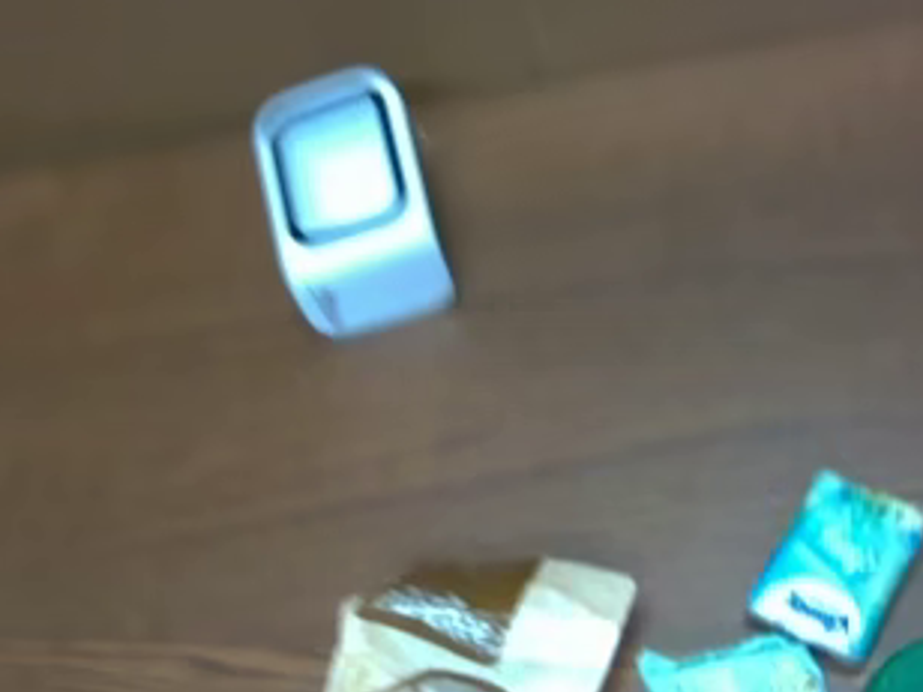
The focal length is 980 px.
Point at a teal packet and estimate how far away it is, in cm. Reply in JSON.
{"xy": [849, 546], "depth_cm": 42.1}
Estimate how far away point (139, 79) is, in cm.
68.4
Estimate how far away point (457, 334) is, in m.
0.568
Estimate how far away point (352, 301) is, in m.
0.564
